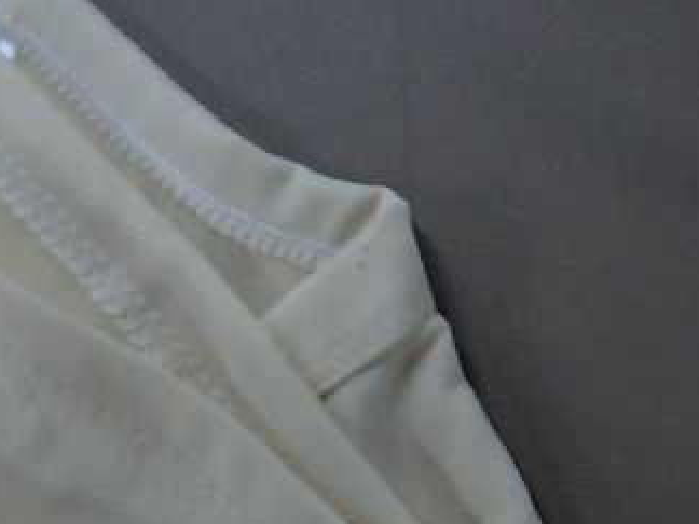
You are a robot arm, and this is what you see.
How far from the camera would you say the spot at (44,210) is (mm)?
About 187 mm

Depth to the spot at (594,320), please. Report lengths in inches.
About 6.3 in

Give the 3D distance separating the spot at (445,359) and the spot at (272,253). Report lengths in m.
About 0.036 m

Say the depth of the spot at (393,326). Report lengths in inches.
About 6.6 in

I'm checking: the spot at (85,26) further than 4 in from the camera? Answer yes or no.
Yes

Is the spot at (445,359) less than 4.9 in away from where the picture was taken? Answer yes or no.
No

